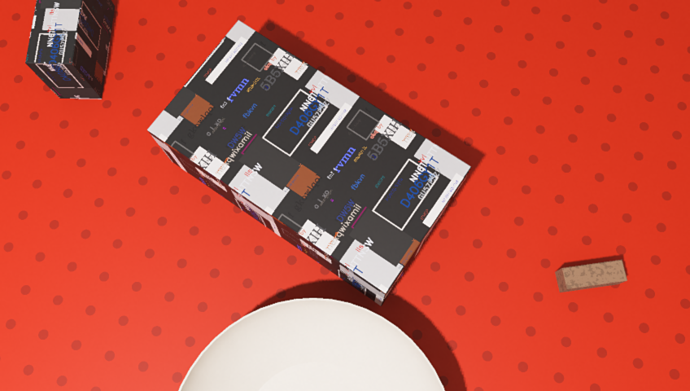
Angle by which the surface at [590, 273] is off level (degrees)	0°
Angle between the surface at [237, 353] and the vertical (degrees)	39°
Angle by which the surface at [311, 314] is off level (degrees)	58°
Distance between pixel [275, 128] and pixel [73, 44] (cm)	19.9 cm
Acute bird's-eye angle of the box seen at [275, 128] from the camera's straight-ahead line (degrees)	54°
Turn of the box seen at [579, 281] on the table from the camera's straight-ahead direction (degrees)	83°
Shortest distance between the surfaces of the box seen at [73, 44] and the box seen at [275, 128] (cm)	9.7 cm
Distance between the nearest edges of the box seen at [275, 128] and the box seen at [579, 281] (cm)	11.1 cm
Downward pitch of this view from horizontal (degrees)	73°
